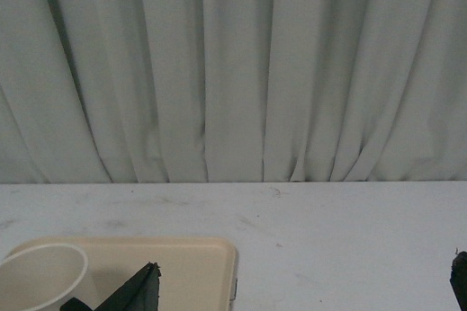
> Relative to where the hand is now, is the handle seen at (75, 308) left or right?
left
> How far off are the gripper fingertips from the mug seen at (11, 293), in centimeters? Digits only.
34.5
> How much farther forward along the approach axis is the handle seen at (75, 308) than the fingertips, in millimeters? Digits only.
127
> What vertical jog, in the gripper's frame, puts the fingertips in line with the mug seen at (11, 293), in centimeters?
down 18.5
